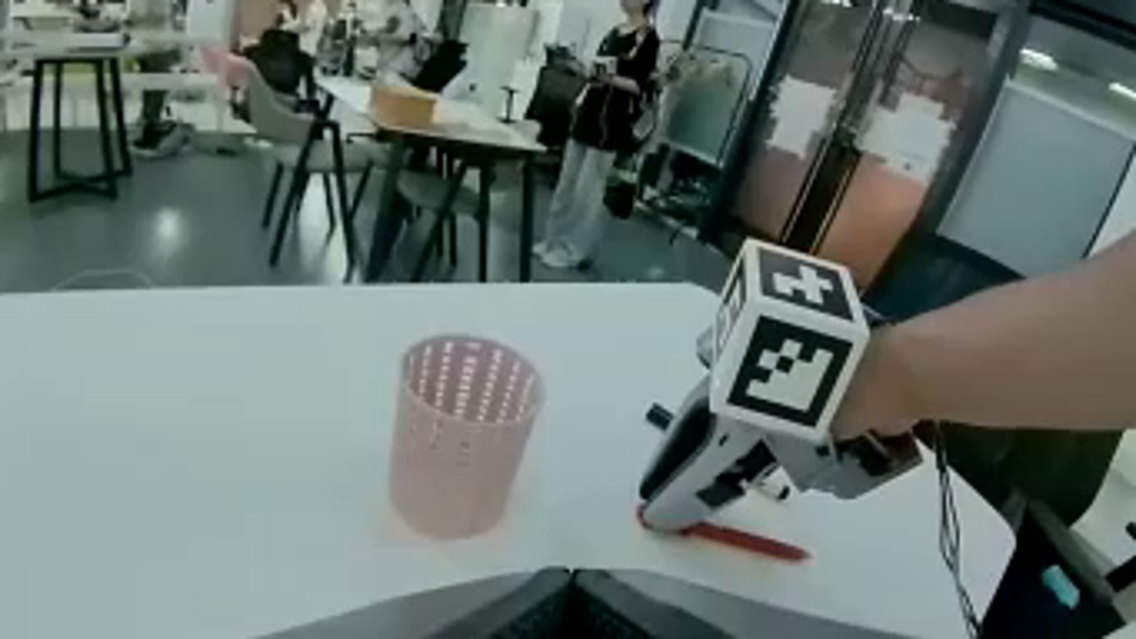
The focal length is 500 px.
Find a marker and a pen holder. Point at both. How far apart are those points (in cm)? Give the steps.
Marker: at (761, 544), depth ≈ 35.4 cm
Pen holder: at (468, 437), depth ≈ 25.3 cm
Difference across the image ≈ 22.8 cm
Depth difference = 35.4 - 25.3 = 10.1 cm
Total distance = √(difference across the image² + depth difference²) = √(22.8² + 10.1²) = 24.9 cm
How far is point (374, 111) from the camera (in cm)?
154.1
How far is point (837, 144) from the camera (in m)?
3.306
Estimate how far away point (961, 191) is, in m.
2.733
